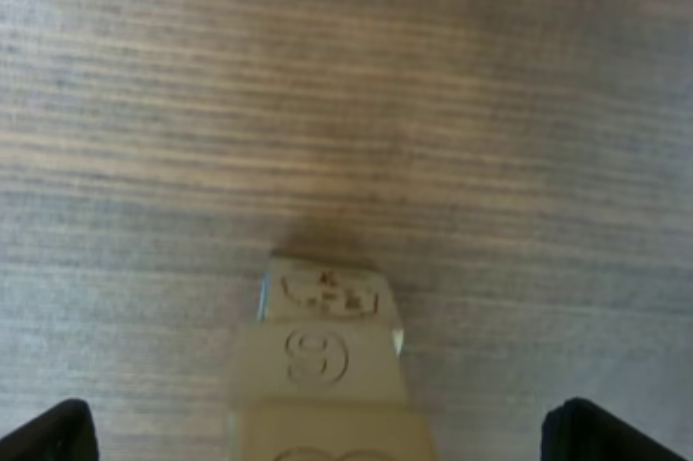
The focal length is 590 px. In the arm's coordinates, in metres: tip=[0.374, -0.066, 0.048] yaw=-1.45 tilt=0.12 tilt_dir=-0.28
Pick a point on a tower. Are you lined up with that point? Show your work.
Tower: at (312, 356)
Where the gripper would land: (325, 431)
Offset right in the image: about -0.002 m
Offset up in the image: about 0.004 m
Image right, in the arm's axes = (cos(yaw), sin(yaw)) = (cos(-1.45), sin(-1.45)) = (0.121, -0.993)
Image up, in the arm's axes = (-sin(yaw), cos(yaw)) = (0.993, 0.121)
Move = offset right * image right + offset up * image up = -0.002 * (0.121, -0.993) + 0.004 * (0.993, 0.121) = (0.004, 0.002) m
Goal = tip + move = (0.374, -0.066) + (0.004, 0.002) = (0.378, -0.064) m
Length of the move = sqrt(0.004^2 + 0.002^2) = 0.004 m
Lined up (within 0.02 m)? 0.004 < 0.02, so yes
